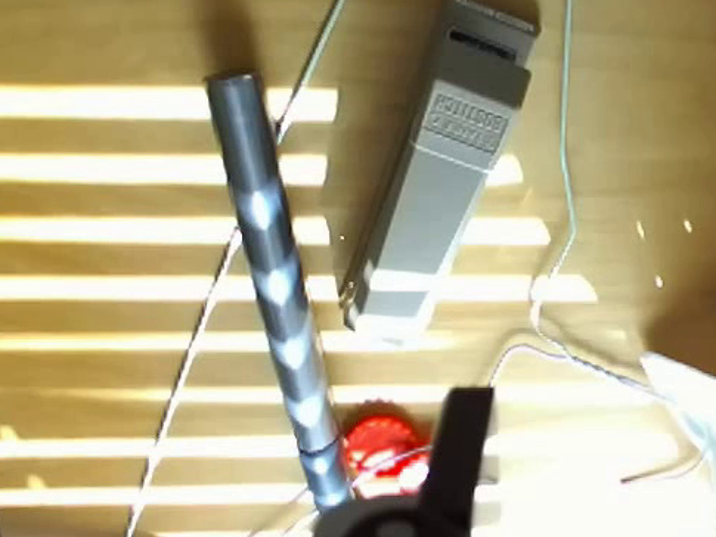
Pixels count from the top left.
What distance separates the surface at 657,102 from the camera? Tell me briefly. In this image, the depth of the surface at 657,102 is roughly 0.415 metres.
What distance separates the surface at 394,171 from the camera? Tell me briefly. In this image, the depth of the surface at 394,171 is roughly 0.412 metres.
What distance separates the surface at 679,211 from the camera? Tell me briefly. In this image, the depth of the surface at 679,211 is roughly 0.434 metres.
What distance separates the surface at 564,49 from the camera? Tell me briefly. In this image, the depth of the surface at 564,49 is roughly 0.411 metres.
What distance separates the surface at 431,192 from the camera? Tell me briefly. In this image, the depth of the surface at 431,192 is roughly 0.392 metres.
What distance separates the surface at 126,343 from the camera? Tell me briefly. In this image, the depth of the surface at 126,343 is roughly 0.491 metres.
